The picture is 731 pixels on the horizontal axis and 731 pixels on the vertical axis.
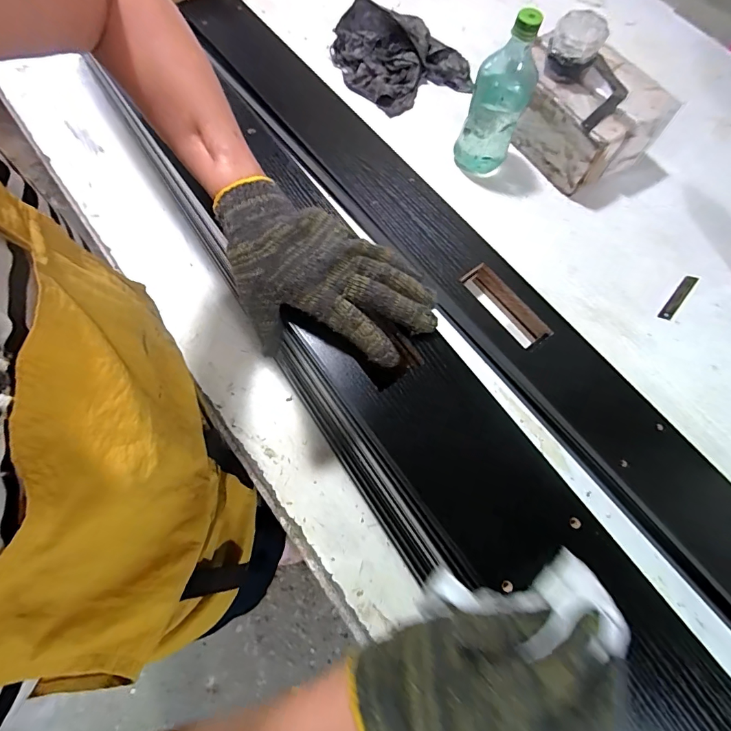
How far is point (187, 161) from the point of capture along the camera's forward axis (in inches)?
12.88

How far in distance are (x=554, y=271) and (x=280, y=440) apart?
0.455 meters

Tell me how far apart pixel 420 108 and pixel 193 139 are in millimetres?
532

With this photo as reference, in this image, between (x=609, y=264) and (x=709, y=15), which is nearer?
(x=609, y=264)

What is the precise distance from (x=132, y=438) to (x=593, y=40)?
70.9cm

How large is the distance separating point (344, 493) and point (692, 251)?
24.69 inches

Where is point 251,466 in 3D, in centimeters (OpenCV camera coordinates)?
(-13.5, 12.0, 49.0)

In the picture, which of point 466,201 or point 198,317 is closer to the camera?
point 198,317

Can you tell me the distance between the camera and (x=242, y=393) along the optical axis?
513 mm

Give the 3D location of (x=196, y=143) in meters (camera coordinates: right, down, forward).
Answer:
(-0.131, -0.173, 0.322)

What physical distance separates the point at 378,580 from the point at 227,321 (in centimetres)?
36.8

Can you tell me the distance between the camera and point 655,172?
2.232ft

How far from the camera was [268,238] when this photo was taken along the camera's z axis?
0.305m

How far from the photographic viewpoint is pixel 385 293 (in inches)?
12.76

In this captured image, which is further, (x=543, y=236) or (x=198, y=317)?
(x=543, y=236)

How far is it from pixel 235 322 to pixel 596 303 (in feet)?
1.655

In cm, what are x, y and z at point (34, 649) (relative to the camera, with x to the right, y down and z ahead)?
(-15.1, 12.9, 18.8)

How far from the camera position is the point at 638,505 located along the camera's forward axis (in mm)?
456

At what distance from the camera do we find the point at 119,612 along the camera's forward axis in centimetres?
23.3

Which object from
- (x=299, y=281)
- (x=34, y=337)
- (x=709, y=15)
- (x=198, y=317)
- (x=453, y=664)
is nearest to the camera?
(x=34, y=337)

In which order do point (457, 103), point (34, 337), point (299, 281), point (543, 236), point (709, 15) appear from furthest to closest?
point (709, 15) > point (457, 103) > point (543, 236) > point (299, 281) > point (34, 337)

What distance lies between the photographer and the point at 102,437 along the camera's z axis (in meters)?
0.233

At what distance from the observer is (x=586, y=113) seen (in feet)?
1.924
